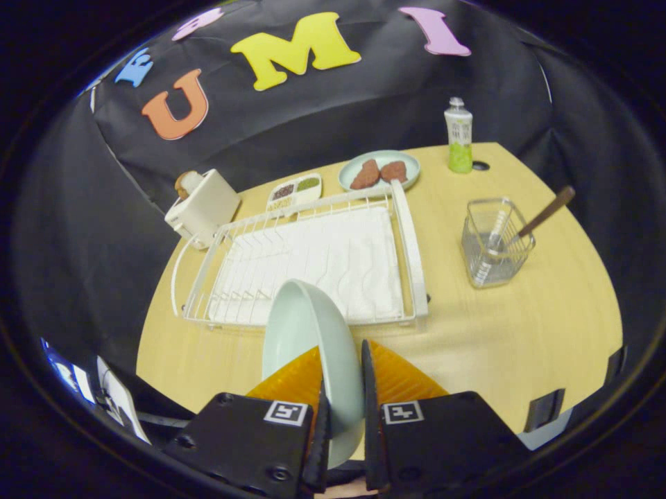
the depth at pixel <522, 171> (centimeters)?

Approximately 39.8 centimeters.

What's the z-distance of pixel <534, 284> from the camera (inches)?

About 9.2 inches.

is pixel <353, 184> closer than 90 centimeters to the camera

yes

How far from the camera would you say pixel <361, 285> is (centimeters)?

Its depth is about 33.6 centimeters.

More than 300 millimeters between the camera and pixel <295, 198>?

yes

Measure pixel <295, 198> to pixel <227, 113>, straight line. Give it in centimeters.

My estimate is 49.2 centimeters.

